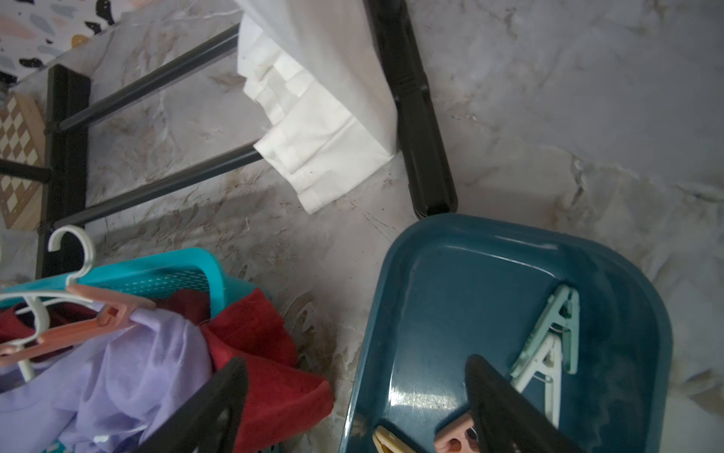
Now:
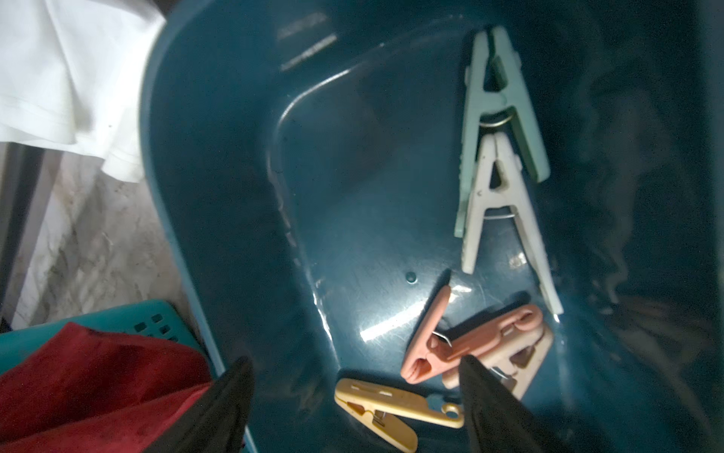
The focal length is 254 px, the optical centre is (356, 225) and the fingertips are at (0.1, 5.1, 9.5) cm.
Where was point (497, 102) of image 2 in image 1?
[563, 322]
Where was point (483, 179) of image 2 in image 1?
[541, 354]
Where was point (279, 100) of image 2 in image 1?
[442, 239]
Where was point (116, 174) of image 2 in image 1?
[305, 204]
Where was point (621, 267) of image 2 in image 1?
[598, 438]
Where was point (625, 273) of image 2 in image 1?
[599, 443]
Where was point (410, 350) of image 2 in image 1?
[447, 430]
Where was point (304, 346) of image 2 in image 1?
[373, 388]
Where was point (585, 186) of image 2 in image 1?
[593, 390]
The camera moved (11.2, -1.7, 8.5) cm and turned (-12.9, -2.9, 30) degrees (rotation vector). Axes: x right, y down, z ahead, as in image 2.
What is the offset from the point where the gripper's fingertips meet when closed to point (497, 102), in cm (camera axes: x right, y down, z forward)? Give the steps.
Match in image 1: (563, 322)
Lens distortion: small
With the camera's turn undone = (563, 322) rotated by (12.9, 2.9, -30) degrees = (590, 145)
Disparity in x = 590 − 497 = 93 px
Pixels from centre = 590 − 356 = 234 px
Depth = (focal length × move right − pixels from centre × move ahead) / disparity = (254 × 11.2 − 234 × 8.5) / 93 = (2844.8 − 1989) / 93 = 855.8 / 93 = 9.2 cm
Right of the camera ≈ 5.1 cm
Down from the camera ≈ -4.1 cm
Offset = (right, down, depth) − fingertips = (5.1, -4.1, 9.2) − (0.1, 5.1, 9.5) = (5.0, -9.2, -0.3) cm
Is that point where the fingertips would close? no
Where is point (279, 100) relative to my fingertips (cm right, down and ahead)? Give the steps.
Match in image 1: (442, 239)
Lens distortion: small
With the camera's turn undone = (442, 239) rotated by (12.9, 2.9, -30) degrees = (439, 133)
Disparity in x = 439 − 279 = 160 px
Pixels from centre = 439 − 356 = 83 px
Depth = (focal length × move right − pixels from centre × move ahead) / disparity = (254 × 11.2 − 83 × 8.5) / 160 = (2844.8 − 705.5) / 160 = 2139.3 / 160 = 13.4 cm
Right of the camera ≈ -4.0 cm
Down from the camera ≈ -6.1 cm
Offset = (right, down, depth) − fingertips = (-4.0, -6.1, 13.4) − (0.1, 5.1, 9.5) = (-4.1, -11.2, 3.9) cm
Is that point where the fingertips would close? no
